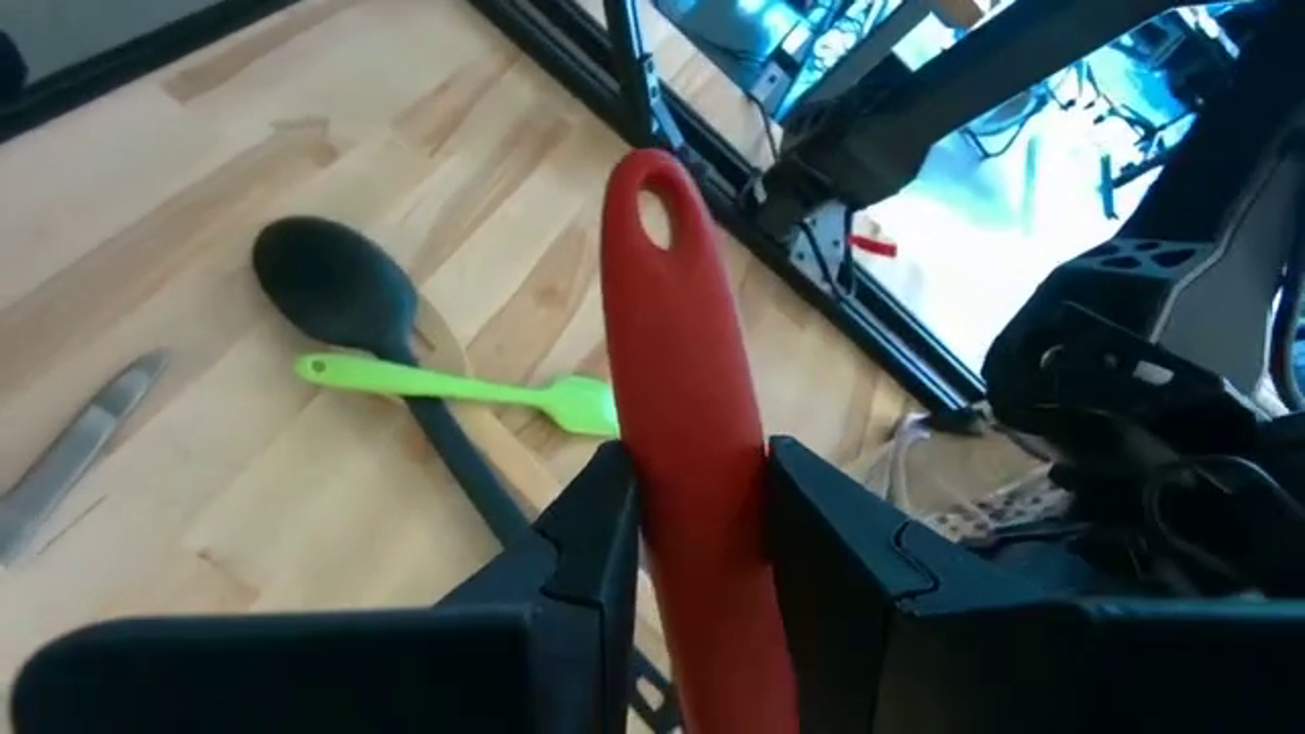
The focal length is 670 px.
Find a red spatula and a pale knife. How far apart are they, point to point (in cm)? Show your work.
Red spatula: at (682, 378), depth ~ 9.5 cm
Pale knife: at (37, 492), depth ~ 27.5 cm
Offset in the image plane ~ 26.6 cm
Depth offset = 27.5 - 9.5 = 18.0 cm
Distance = sqrt(offset in the image plane**2 + depth offset**2) = sqrt(26.6**2 + 18.0**2) = 32.1 cm
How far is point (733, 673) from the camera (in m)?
0.10
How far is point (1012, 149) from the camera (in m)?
2.74
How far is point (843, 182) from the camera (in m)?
0.51
